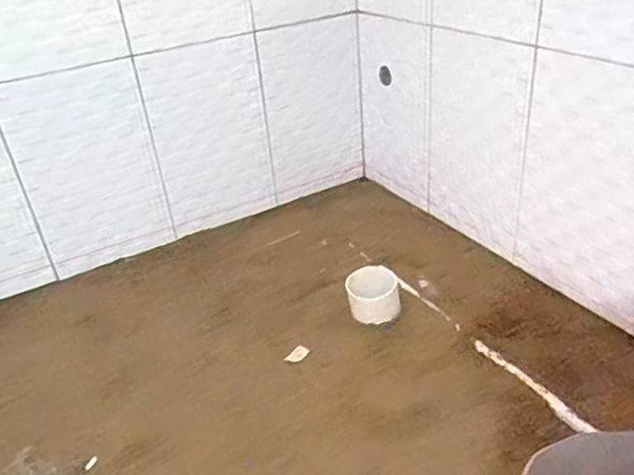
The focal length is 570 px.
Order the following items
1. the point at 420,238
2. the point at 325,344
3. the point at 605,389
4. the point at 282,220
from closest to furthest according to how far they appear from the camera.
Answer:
the point at 605,389
the point at 325,344
the point at 420,238
the point at 282,220

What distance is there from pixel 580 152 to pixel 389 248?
45.2cm

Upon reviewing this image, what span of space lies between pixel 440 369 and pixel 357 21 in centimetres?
82.8

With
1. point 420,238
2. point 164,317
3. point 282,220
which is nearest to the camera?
point 164,317

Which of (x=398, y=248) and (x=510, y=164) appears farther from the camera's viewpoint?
(x=398, y=248)

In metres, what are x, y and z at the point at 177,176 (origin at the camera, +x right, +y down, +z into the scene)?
(-0.305, -0.134, 1.246)

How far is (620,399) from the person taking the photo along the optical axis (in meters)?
0.81

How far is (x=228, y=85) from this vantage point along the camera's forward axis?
48.45 inches

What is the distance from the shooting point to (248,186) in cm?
133.1

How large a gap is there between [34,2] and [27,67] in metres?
0.11

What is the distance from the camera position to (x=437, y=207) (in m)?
1.25

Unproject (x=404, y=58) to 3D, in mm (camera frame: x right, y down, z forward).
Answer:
(186, -383, 1222)

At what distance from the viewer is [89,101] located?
3.646ft

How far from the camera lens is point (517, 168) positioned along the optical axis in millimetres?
998

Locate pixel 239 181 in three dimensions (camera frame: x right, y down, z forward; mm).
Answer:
(-178, -131, 1317)

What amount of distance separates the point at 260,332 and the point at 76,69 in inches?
23.82

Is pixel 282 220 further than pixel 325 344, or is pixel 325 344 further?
pixel 282 220

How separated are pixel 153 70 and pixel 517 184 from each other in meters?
0.73

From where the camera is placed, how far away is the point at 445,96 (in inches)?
44.75

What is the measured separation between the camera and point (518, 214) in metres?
1.03

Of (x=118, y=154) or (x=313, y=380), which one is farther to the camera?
(x=118, y=154)

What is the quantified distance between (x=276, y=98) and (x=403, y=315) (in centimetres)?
58.5

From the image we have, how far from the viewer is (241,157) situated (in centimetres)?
130.1
